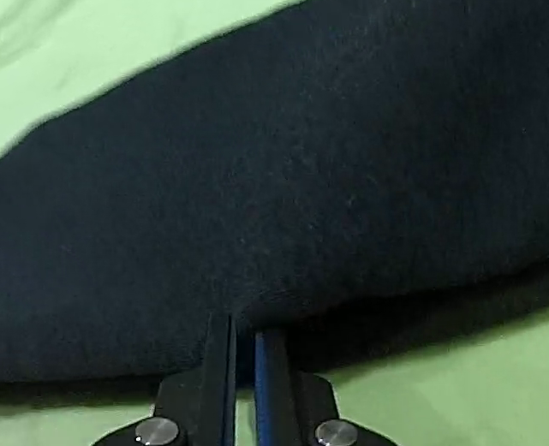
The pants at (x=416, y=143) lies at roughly 12.6 cm from the camera.
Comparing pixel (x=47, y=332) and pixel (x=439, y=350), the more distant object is pixel (x=47, y=332).
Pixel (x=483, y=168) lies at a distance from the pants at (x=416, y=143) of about 1.8 cm.
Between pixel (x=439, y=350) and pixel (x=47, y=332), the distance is 13.9 cm.
